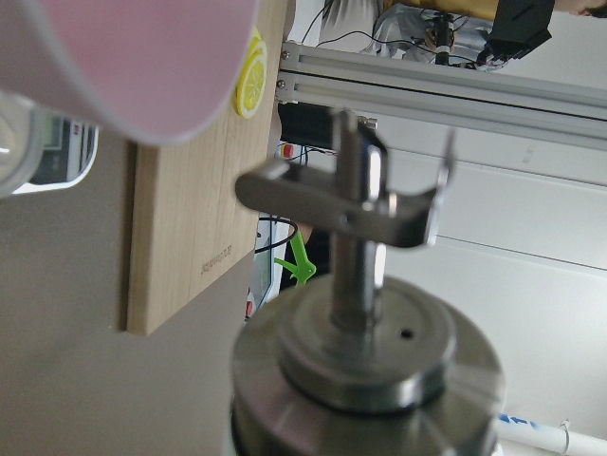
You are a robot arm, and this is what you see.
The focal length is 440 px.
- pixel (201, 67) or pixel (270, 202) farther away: pixel (270, 202)
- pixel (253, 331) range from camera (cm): 19.0
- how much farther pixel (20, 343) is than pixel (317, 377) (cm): 7.0
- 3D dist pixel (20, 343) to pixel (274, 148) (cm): 39.0
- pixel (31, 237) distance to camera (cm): 21.0
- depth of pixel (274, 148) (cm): 55.9
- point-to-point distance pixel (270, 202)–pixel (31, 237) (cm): 13.1
